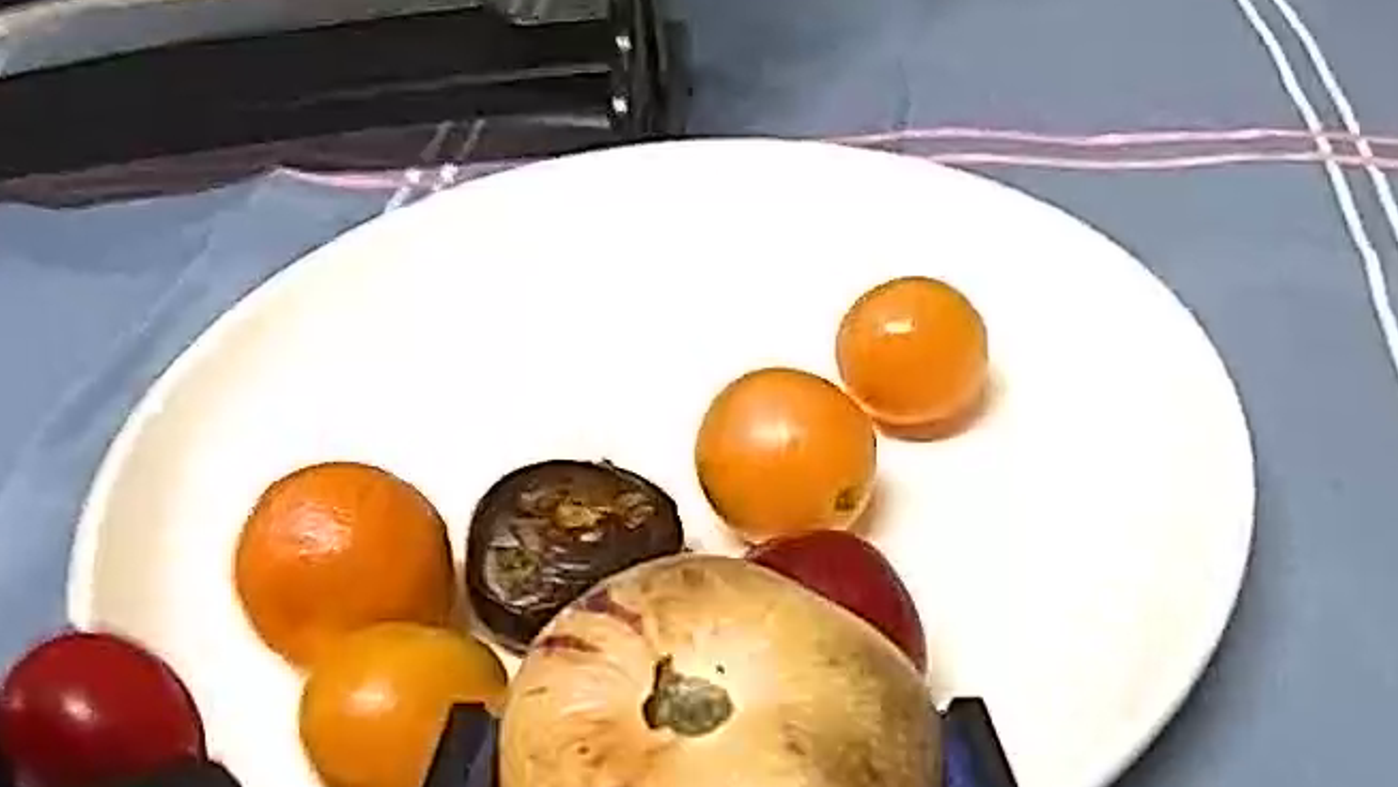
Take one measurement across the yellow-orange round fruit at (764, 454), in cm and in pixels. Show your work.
Actual span ≈ 3.7 cm
Opposite edges: (695, 467), (872, 436)
Span in pixels = √((872 − 695)² + (467 − 436)²) = 180 px
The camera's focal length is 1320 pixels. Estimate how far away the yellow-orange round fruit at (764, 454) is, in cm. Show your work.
Distance from the camera = focal length × actual span ÷ span in pixels = 1320 × 3.7 ÷ 180 = 27.1 cm
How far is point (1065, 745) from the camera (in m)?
0.21
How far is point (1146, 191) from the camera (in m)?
0.37
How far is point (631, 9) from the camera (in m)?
0.40
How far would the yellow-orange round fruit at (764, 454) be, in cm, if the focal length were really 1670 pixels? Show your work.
Distance from the camera = focal length × actual span ÷ span in pixels = 1670 × 3.7 ÷ 180 = 34.3 cm
